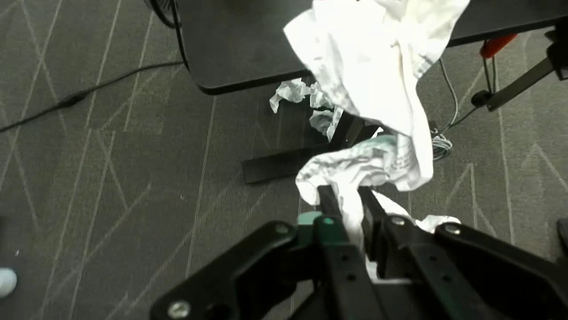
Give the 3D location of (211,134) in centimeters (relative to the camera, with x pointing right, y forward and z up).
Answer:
(-24.3, 107.5, 9.1)

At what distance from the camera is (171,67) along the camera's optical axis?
1136 mm

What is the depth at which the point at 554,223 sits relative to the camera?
1000mm

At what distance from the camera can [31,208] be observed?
1006mm

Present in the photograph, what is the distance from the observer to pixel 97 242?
3.222 feet

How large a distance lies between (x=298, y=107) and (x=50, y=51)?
0.90m

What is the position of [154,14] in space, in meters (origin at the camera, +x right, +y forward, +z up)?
(-0.473, 1.176, 0.531)

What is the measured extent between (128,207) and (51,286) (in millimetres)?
299

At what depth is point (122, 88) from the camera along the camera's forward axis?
43.84 inches

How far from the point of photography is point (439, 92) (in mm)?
1125

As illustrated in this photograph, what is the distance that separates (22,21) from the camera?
117.9 centimetres

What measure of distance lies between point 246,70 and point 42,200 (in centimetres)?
103.9

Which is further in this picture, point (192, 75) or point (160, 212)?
point (160, 212)

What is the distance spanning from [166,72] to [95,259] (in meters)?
0.64

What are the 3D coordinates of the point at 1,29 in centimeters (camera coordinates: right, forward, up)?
(-102.2, 117.2, 47.8)

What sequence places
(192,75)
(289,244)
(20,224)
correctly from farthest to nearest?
(20,224), (192,75), (289,244)

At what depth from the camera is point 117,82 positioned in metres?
1.12

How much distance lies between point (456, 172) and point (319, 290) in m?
1.09

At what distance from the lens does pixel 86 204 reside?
3.323ft

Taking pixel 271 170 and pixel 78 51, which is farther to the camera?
pixel 78 51

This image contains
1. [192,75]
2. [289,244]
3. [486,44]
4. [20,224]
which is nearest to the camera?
[289,244]

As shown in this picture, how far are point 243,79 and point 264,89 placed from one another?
844 millimetres
